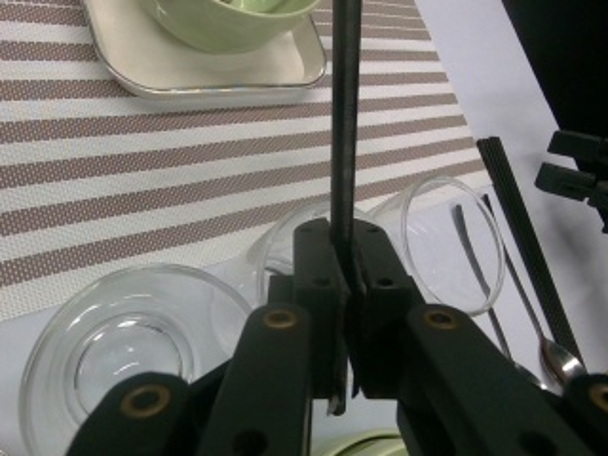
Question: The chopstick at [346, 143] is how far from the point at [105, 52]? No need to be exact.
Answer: 20 centimetres.

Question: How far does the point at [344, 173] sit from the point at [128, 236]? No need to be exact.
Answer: 16 centimetres.

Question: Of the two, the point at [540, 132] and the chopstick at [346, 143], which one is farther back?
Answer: The point at [540, 132].

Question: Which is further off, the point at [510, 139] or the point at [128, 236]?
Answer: The point at [510, 139].

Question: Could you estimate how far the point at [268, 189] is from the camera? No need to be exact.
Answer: 26 centimetres.

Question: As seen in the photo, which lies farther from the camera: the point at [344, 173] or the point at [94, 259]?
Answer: The point at [94, 259].

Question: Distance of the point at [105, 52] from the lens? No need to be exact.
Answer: 22 centimetres.

